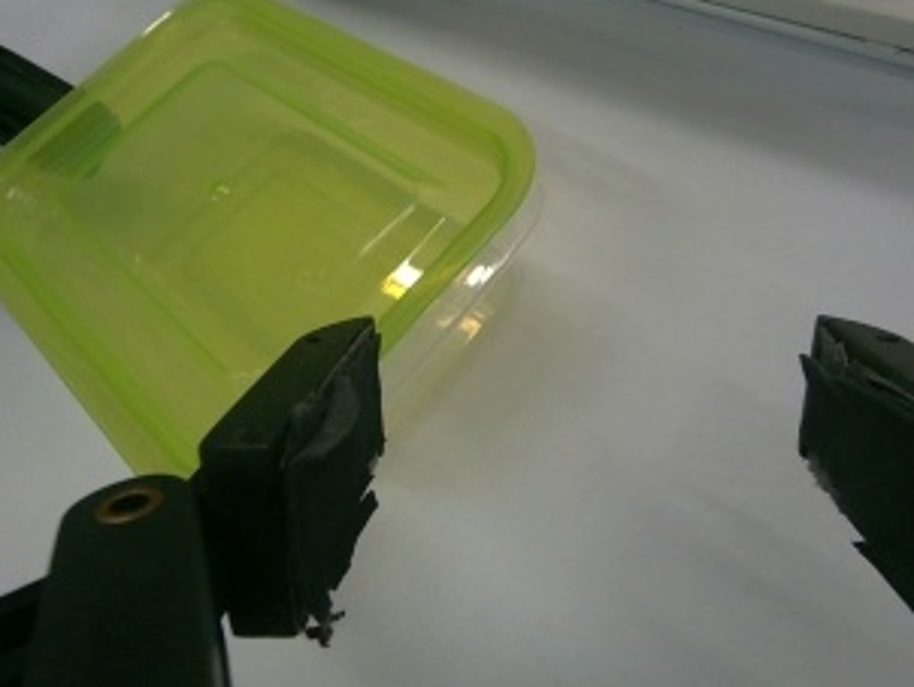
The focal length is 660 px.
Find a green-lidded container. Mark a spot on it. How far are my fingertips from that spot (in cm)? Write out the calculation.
Where the fingertips would meet: at (589, 361), depth: about 11.2 cm
Green-lidded container: at (264, 189), depth: about 20.5 cm
Forward = object depth - fingertip depth = 20.5 - 11.2 = 9.3 cm
Right of the fingertips: about -9.4 cm
Down from the fingertips: about -4.8 cm
Distance = sqrt(forward^2 + right^2 + down^2) = sqrt(9.3^2 + (-9.4)^2 + (-4.8)^2) = 14.1 cm
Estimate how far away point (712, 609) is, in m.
0.143
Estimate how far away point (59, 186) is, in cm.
19.5
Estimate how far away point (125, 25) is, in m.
0.301
